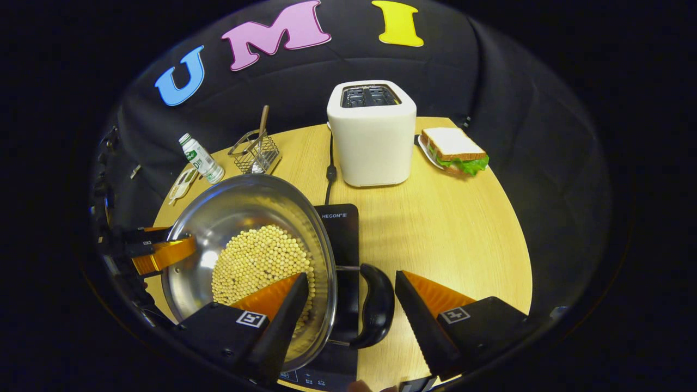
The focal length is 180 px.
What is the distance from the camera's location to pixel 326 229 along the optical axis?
221 millimetres

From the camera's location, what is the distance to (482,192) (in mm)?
257

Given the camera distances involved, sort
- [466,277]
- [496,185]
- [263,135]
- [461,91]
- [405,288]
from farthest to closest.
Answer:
[461,91]
[263,135]
[496,185]
[466,277]
[405,288]

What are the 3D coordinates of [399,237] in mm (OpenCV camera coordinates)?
(75, 62, 246)

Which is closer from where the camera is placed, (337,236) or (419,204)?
(337,236)

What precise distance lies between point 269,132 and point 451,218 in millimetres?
738

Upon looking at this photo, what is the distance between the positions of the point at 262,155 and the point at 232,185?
19.9 cm

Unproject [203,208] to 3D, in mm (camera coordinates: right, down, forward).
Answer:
(-217, 13, 194)

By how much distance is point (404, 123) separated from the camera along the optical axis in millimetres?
191

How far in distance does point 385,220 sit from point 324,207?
0.321ft

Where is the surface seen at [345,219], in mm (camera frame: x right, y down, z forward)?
(-5, 28, 226)

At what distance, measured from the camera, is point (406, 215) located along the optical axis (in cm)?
26.5

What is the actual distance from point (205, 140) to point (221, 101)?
9.92 inches

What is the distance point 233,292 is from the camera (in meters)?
0.168

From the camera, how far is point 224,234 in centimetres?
21.7

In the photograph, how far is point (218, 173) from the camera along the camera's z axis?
427 mm

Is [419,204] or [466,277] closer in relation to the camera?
[466,277]

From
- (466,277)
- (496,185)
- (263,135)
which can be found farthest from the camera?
(263,135)

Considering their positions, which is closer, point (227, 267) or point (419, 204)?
point (227, 267)

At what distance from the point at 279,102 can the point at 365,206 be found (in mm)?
573

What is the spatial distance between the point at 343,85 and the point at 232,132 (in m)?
0.605

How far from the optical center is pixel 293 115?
23.20 inches

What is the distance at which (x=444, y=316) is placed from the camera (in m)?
0.062
